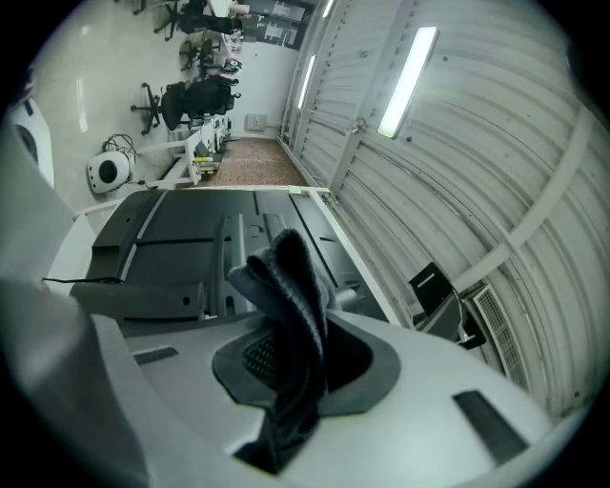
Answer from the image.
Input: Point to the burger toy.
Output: I can't find the burger toy in this picture.
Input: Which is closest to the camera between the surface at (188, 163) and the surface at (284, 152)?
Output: The surface at (188, 163).
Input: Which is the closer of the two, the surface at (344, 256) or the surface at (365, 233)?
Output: The surface at (344, 256).
